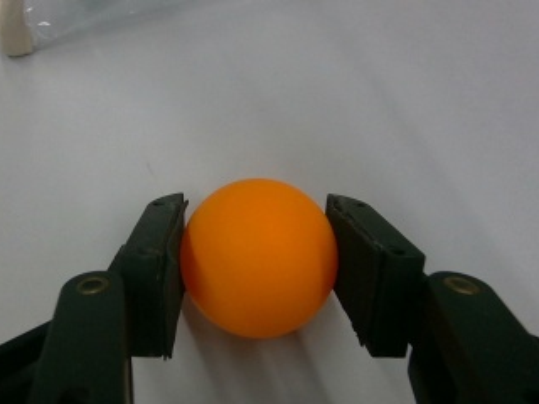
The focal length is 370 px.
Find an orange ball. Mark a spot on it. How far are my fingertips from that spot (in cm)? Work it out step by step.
Where the fingertips would meet: pixel (253, 222), depth ≈ 11.2 cm
Orange ball: pixel (258, 246), depth ≈ 6.7 cm
Forward = object depth - fingertip depth = 6.7 - 11.2 = -4.5 cm
Right of the fingertips ≈ -0.3 cm
Down from the fingertips ≈ 0.2 cm
Total distance = √(forward² + right² + down²) = √((-4.5)² + (-0.3)² + 0.2²) = 4.5 cm
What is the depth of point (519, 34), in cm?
14.9
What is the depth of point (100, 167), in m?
0.123
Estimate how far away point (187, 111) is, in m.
0.131
